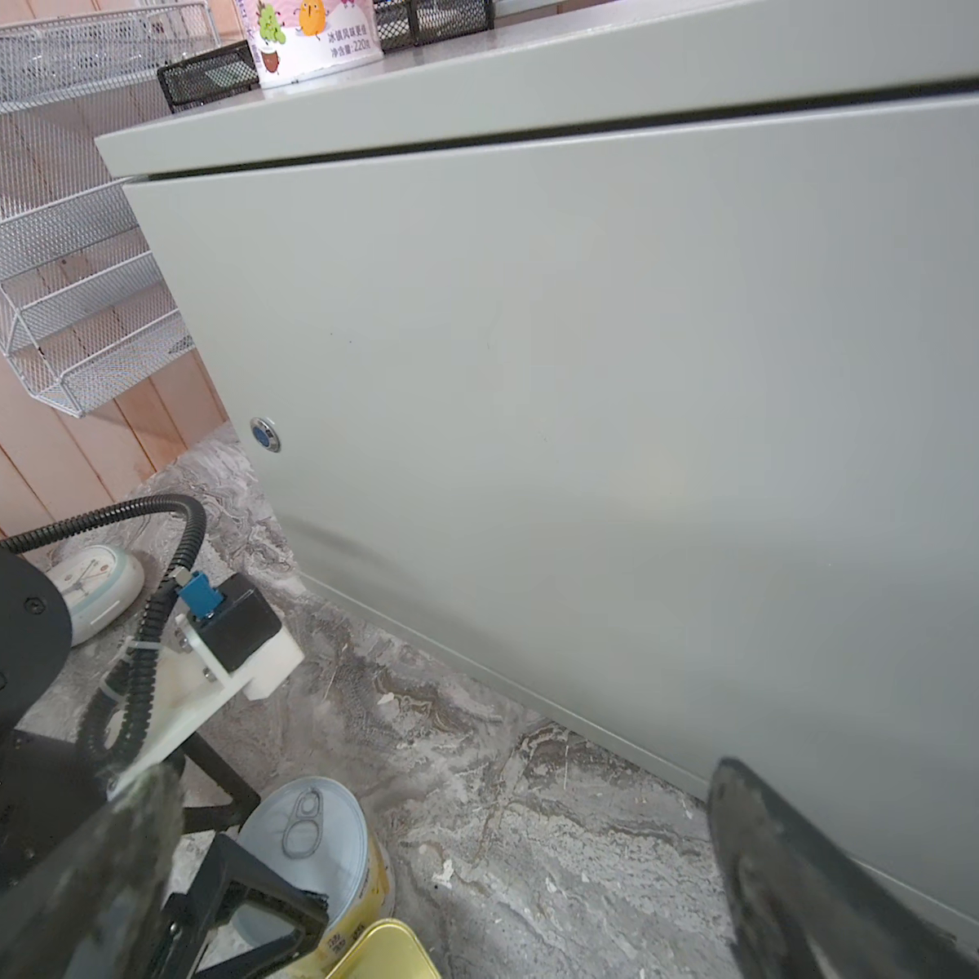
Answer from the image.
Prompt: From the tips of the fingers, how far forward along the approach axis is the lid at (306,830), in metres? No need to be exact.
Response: 0.12

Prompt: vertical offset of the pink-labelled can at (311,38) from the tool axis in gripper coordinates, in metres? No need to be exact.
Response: 0.15 up

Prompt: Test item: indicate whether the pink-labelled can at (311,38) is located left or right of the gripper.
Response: left

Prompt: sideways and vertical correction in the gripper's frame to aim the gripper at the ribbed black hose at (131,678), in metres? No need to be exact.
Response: 0.12 left and 0.08 down

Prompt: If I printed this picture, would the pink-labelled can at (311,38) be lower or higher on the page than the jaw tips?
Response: Higher.

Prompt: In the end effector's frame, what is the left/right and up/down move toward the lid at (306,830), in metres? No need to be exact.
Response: 0.07 left and 0.20 down

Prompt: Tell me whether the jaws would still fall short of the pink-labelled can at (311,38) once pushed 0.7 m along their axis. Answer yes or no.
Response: No.

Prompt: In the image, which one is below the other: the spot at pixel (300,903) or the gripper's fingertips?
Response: The spot at pixel (300,903).

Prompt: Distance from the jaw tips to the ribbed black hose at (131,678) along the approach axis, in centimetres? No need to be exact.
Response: 11

